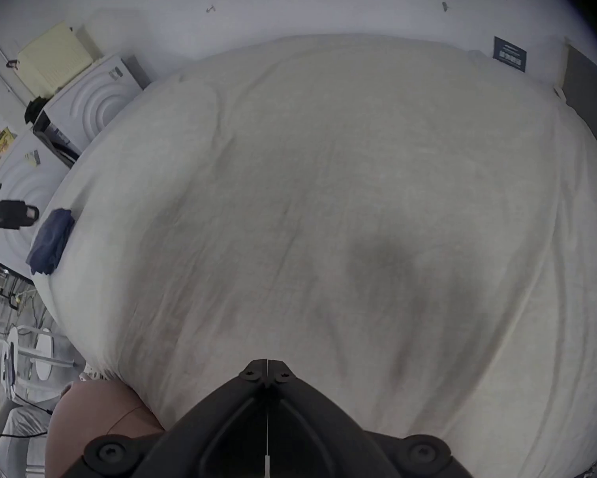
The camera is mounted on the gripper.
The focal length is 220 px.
> How far away does the surface at (x=402, y=260) sit from the point where this was shot?
179 millimeters
> Give me the direct distance from the surface at (x=181, y=144) to the surface at (x=159, y=258).
227 millimeters
> Let me check the distance from the surface at (x=288, y=185) to the surface at (x=176, y=399).
249 millimeters
